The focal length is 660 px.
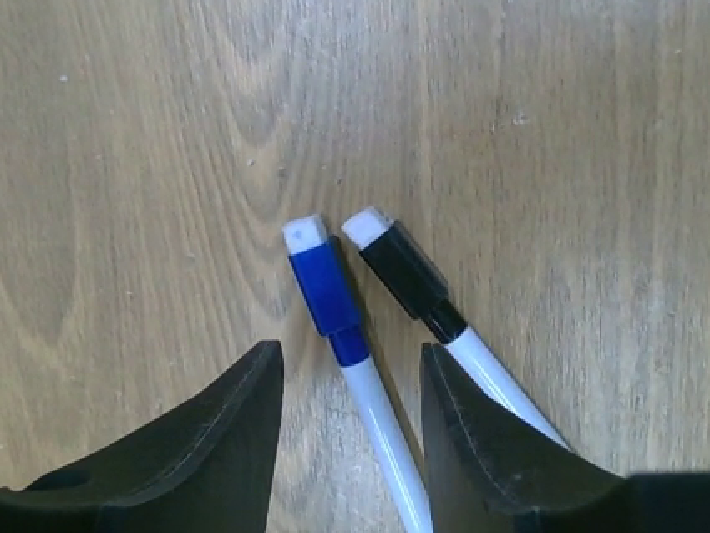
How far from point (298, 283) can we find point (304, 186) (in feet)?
0.087

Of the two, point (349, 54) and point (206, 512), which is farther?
point (349, 54)

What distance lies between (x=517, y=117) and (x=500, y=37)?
20 millimetres

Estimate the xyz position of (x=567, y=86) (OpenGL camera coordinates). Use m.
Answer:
(0.053, 0.045, -0.163)

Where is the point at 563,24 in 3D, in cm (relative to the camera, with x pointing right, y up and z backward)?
(5.2, 6.0, -16.0)

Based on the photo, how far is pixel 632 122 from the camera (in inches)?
6.39

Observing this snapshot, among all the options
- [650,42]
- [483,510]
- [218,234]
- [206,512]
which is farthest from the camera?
[218,234]

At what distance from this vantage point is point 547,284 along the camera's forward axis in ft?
0.566

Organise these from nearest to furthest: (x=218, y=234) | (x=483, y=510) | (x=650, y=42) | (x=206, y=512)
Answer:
(x=483, y=510)
(x=206, y=512)
(x=650, y=42)
(x=218, y=234)

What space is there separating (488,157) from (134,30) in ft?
0.322

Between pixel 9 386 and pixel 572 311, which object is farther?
pixel 9 386

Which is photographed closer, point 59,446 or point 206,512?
point 206,512

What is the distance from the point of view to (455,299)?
0.176 meters

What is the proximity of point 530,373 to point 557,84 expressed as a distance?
7.7 centimetres

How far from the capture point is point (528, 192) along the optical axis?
169mm

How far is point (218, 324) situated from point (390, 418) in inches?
2.16

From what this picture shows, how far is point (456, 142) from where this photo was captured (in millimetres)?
168

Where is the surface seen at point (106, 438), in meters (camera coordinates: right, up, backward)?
(-0.075, -0.052, -0.197)

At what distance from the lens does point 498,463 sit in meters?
0.079

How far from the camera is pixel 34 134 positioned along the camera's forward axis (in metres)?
0.182

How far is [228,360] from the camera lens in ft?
0.616

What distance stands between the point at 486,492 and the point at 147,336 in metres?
0.144

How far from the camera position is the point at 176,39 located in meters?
0.172
